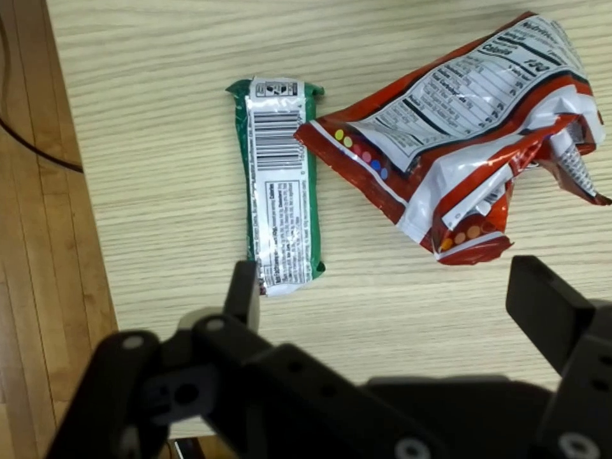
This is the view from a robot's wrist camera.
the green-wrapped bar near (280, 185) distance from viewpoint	0.257m.
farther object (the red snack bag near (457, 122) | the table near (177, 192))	The table.
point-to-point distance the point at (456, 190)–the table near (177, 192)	0.167m.
